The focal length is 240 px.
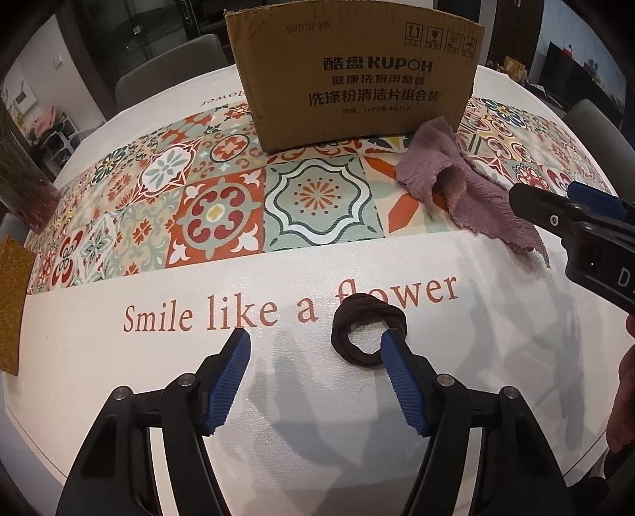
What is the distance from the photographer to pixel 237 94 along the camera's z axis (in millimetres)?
326

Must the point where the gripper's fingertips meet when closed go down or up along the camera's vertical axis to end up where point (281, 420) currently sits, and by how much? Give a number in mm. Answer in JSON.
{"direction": "down", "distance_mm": 60}

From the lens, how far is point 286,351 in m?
0.151

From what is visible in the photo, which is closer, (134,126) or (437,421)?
(437,421)

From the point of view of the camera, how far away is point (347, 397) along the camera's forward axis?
13.5 centimetres

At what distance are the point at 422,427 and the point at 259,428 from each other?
0.111 m

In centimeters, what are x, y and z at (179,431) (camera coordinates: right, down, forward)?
(-3.8, 4.5, 4.9)

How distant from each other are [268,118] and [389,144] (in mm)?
127

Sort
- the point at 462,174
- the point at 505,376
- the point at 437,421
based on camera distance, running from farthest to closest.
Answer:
1. the point at 462,174
2. the point at 505,376
3. the point at 437,421

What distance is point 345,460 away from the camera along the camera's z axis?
118 millimetres

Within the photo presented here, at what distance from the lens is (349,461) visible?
11.7cm

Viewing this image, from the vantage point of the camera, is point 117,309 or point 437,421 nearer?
point 437,421

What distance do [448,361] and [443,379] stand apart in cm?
8.2

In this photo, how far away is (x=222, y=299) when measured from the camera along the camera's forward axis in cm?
16.9

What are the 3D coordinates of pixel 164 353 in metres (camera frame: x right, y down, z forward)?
(-0.116, 0.064, 0.154)

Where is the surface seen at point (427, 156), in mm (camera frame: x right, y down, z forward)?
(96, -97, 176)

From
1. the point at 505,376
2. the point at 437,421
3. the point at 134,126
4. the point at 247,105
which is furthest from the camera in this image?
the point at 134,126

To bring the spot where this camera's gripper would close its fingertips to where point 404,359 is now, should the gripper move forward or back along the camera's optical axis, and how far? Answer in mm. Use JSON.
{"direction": "back", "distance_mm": 43}

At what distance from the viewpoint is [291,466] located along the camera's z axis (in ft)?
0.387

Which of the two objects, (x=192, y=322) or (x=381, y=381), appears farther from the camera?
(x=192, y=322)

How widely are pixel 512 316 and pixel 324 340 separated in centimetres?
14.8

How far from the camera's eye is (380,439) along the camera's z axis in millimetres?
121

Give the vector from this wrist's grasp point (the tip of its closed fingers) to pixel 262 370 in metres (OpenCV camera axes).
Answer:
(-0.033, 0.030, 0.016)

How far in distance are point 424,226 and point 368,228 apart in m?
0.047

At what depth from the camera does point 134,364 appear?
0.497ft

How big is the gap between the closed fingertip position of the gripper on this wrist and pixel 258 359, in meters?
0.047

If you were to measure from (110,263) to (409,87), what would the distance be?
1.167 feet
